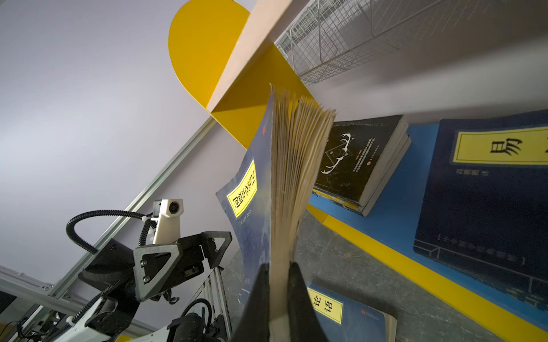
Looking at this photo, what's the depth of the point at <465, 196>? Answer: 18 cm
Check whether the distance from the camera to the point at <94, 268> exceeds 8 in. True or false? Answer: True
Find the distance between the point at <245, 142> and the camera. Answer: 42 cm
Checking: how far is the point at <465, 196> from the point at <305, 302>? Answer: 20 cm
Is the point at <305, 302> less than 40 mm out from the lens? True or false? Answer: False
